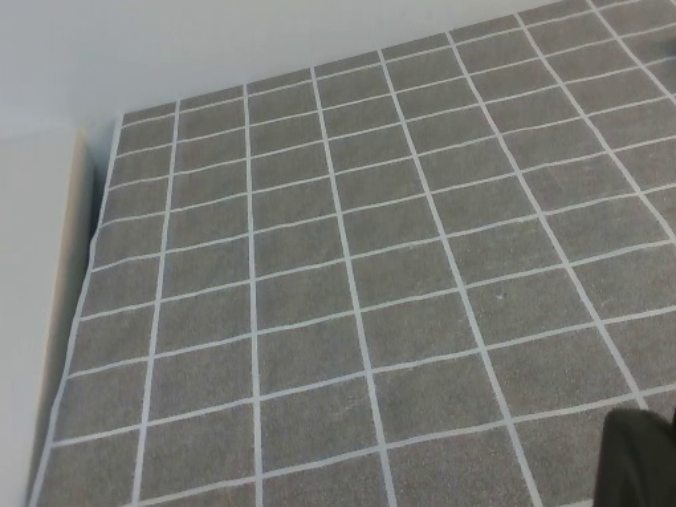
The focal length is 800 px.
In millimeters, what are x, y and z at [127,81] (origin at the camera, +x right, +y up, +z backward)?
(-150, 123, -579)

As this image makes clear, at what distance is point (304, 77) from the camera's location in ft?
1.921

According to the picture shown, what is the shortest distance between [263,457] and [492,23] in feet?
1.300

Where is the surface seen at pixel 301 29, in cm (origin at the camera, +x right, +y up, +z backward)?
(-2.6, 16.1, -57.9)

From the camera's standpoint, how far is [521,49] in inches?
21.66

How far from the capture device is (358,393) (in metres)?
0.338

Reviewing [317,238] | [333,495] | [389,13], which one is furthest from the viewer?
[389,13]

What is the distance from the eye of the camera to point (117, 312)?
41.7 cm

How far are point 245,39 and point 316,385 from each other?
316 millimetres

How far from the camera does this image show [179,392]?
0.361 meters

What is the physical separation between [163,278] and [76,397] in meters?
0.084

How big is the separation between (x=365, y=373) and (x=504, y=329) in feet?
0.210

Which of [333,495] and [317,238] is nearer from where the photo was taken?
[333,495]

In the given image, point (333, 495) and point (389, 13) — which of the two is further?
point (389, 13)

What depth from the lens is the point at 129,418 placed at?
0.355m

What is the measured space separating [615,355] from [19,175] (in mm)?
408

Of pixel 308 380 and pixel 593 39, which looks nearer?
pixel 308 380

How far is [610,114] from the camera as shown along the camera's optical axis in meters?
0.464

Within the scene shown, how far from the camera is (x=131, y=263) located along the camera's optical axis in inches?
17.64

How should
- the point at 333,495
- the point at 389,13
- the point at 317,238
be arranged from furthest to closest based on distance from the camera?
the point at 389,13, the point at 317,238, the point at 333,495

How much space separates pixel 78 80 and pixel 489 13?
301mm

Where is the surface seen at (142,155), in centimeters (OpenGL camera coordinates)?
(-13.2, 6.6, -54.4)

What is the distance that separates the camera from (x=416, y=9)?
58.6 cm
